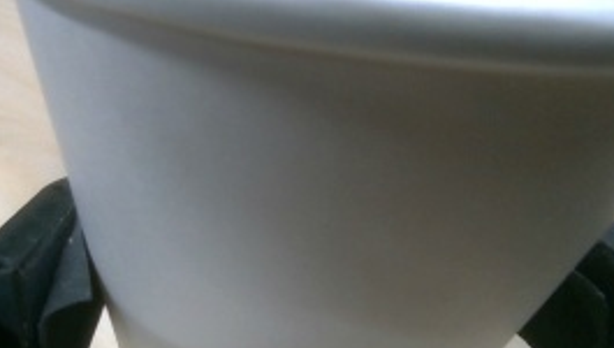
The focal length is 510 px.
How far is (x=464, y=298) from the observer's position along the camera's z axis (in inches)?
2.15

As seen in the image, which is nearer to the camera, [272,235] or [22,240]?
[272,235]

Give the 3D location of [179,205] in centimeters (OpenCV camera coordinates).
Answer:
(-1.2, 0.3, 4.6)

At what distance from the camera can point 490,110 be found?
0.120ft

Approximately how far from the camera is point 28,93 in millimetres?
310

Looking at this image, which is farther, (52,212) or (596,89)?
(52,212)

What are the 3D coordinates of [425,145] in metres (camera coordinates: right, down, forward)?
(0.009, -0.002, 0.039)

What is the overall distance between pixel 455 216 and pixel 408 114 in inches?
0.48

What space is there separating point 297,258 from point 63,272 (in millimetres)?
42

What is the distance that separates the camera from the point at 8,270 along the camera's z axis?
5.9 cm

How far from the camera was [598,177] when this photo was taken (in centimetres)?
4.6

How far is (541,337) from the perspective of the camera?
3.30 inches

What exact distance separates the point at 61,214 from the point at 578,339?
7.8 centimetres

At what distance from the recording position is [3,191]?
24.1 centimetres

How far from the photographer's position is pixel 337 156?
0.039m

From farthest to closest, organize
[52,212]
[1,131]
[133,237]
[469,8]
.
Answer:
[1,131]
[52,212]
[133,237]
[469,8]

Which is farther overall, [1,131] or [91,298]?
[1,131]

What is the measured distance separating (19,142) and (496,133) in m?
0.294

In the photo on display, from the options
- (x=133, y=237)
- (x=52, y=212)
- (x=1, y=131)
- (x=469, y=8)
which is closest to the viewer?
(x=469, y=8)

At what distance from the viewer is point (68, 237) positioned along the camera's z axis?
75mm

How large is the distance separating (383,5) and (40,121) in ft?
1.002

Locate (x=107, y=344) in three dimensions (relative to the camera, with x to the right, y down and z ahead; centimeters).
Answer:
(-7.5, 6.4, 18.4)
